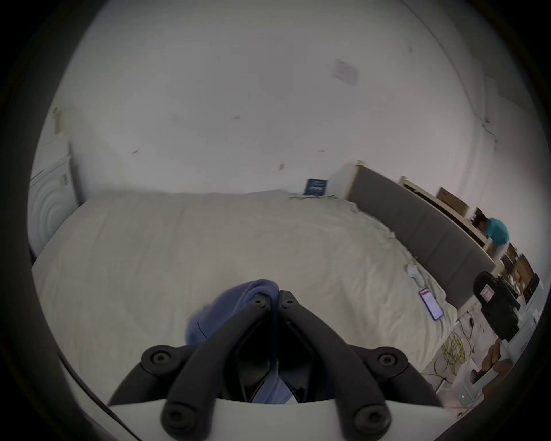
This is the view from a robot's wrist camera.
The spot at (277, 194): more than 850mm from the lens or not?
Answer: Yes
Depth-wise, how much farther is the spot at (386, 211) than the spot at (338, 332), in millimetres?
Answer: Approx. 490mm
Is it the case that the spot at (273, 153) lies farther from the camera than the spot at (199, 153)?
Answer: Yes
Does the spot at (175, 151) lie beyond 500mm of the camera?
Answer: Yes
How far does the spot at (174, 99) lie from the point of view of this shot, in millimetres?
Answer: Approx. 627mm
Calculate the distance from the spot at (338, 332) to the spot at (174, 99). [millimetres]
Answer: Approx. 1275mm
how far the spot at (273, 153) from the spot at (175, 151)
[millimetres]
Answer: Approx. 617mm
